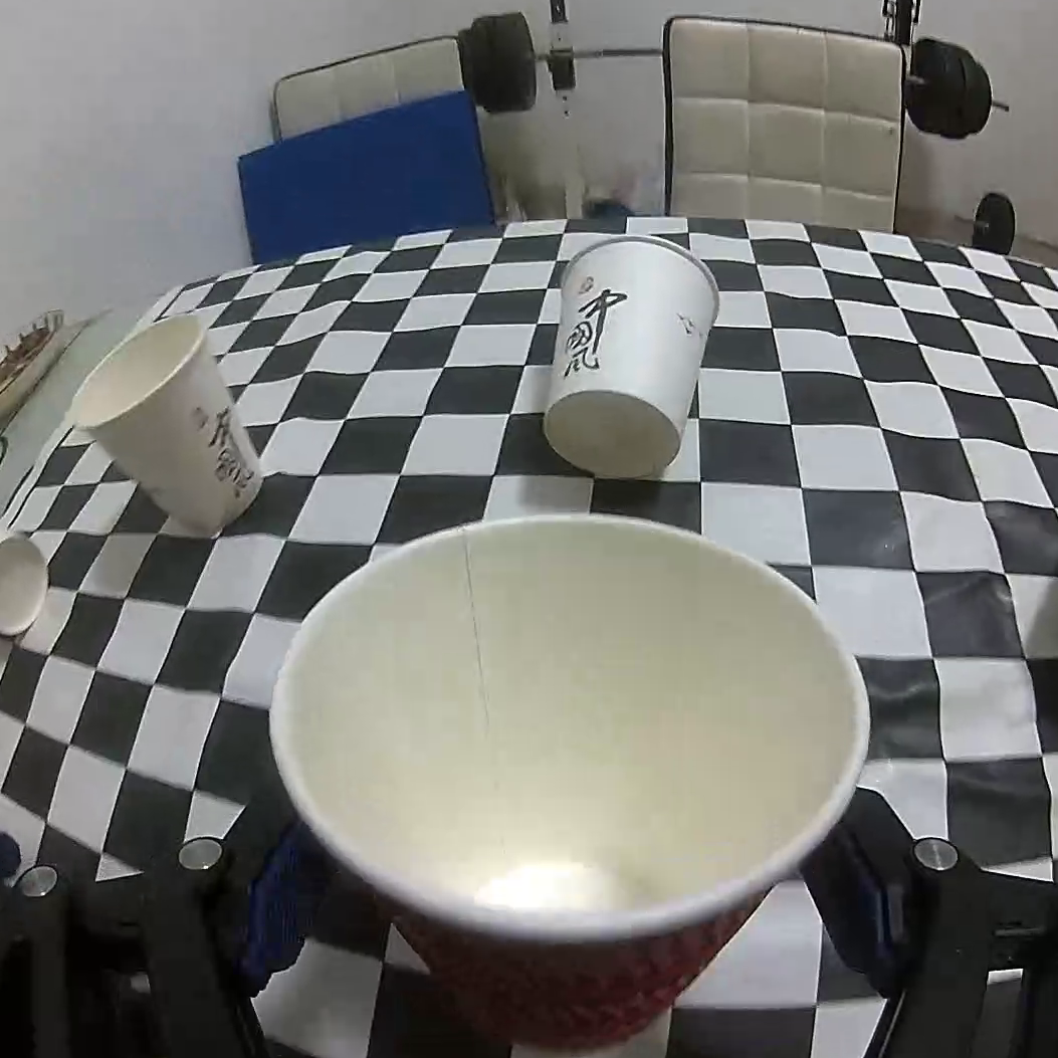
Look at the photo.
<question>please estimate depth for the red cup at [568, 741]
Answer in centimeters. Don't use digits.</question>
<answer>fourteen centimetres</answer>
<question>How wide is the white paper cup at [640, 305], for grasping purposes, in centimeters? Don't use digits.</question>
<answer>six centimetres</answer>
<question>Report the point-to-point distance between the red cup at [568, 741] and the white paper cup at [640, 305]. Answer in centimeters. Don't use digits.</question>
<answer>seventeen centimetres</answer>
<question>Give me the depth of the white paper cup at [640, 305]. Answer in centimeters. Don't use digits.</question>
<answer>twenty-two centimetres</answer>
